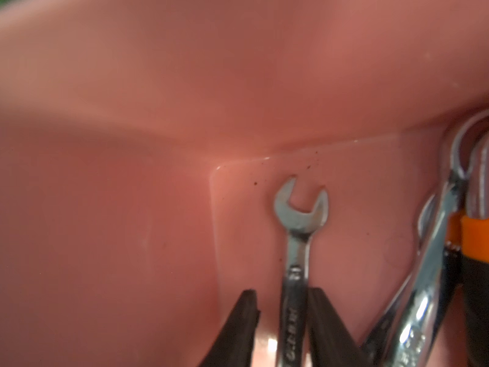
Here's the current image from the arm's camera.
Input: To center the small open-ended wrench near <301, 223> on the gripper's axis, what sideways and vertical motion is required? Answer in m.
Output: right 0.014 meters, up 0.031 meters
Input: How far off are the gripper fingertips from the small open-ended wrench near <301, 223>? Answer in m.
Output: 0.037 meters
